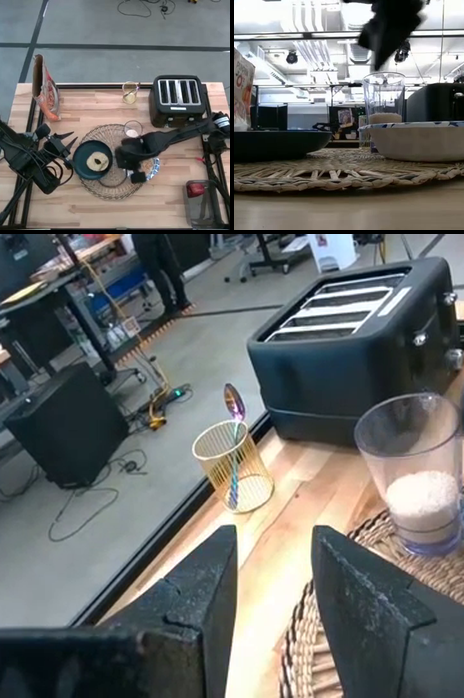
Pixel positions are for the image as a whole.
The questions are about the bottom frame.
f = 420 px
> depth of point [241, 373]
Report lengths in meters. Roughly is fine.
2.94 m
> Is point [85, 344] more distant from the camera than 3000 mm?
yes
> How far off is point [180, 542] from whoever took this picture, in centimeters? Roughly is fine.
58 cm
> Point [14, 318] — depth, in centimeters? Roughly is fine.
294 cm
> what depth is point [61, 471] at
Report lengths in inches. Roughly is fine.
100 in
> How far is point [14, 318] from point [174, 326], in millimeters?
1848 mm
